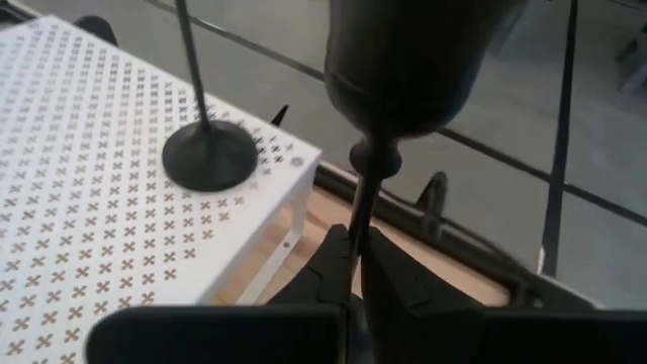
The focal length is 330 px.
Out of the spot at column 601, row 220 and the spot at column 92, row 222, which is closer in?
Of the spot at column 601, row 220 and the spot at column 92, row 222, nearest the camera position is the spot at column 92, row 222.
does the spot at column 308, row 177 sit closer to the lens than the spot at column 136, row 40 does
Yes.
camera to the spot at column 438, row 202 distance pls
The camera's distance to the spot at column 438, row 202 comes out to 0.398 m.
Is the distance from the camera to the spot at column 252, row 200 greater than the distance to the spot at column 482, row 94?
No.
